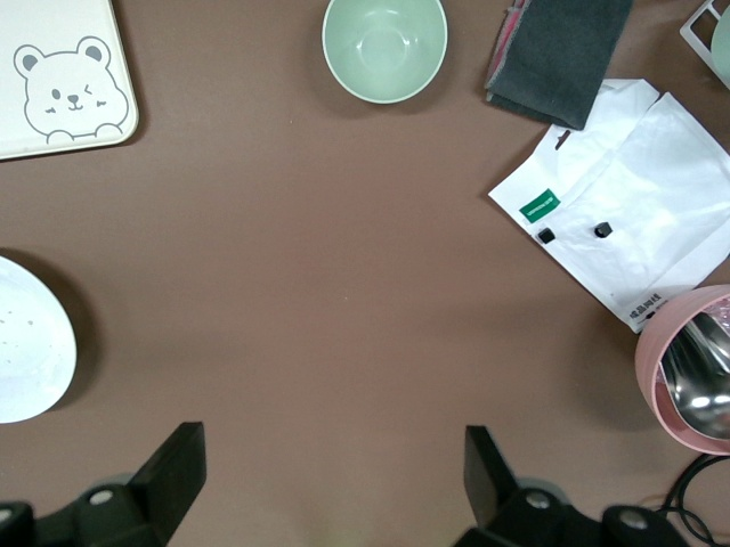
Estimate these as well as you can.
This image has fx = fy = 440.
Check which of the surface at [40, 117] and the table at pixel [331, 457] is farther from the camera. The table at pixel [331, 457].
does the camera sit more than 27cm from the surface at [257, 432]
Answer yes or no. Yes.
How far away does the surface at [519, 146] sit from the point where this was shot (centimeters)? 49.9cm.
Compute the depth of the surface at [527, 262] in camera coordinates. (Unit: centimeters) 53.4cm.
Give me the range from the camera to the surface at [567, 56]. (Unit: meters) 0.462m.
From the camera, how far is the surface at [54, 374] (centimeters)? 54.7cm.
